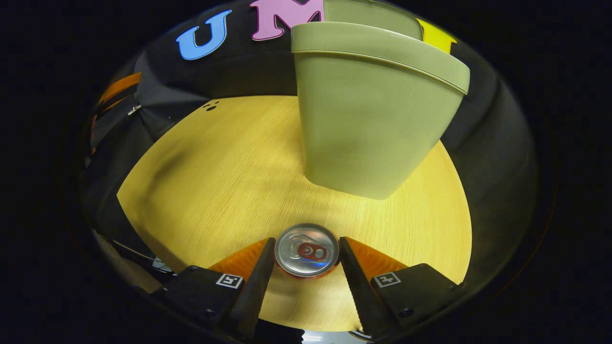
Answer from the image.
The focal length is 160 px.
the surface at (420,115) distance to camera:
11 cm.
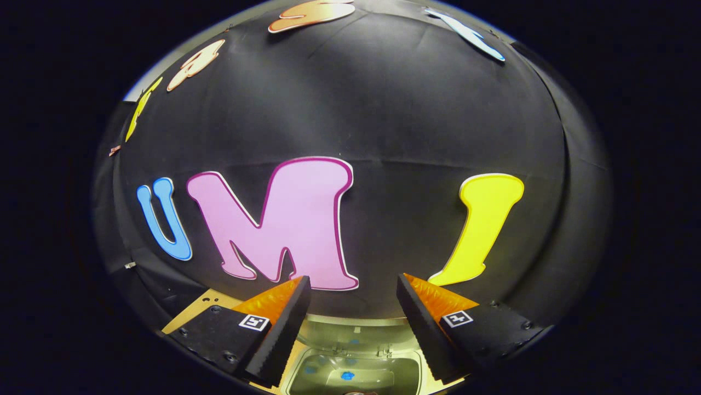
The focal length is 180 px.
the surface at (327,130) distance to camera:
22 cm.
